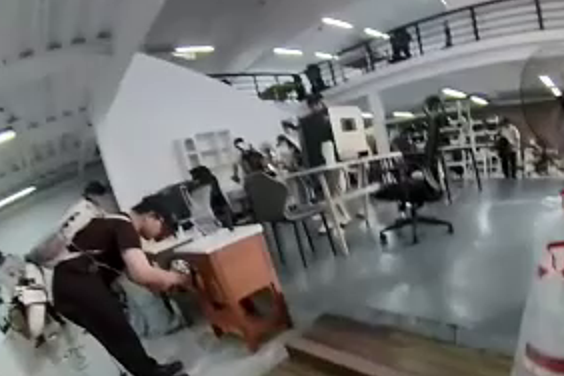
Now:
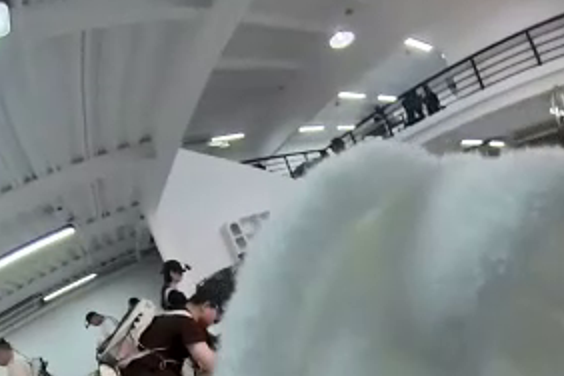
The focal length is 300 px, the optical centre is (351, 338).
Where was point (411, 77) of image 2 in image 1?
[404, 14]
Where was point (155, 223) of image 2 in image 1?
[102, 131]
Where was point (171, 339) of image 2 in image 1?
[106, 241]
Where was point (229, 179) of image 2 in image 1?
[189, 90]
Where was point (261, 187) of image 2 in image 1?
[223, 103]
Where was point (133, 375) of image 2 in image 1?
[61, 281]
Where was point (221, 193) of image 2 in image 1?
[178, 104]
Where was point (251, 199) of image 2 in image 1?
[211, 114]
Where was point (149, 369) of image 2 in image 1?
[78, 273]
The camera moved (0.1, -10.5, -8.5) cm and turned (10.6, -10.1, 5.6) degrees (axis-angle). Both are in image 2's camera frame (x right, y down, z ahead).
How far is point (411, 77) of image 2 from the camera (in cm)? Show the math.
In image 1: (404, 14)
Lens distortion: too large to triangulate
Depth ~ 534.0 cm
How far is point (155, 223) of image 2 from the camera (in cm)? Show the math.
In image 1: (102, 131)
Lens distortion: too large to triangulate
Depth ~ 431.9 cm
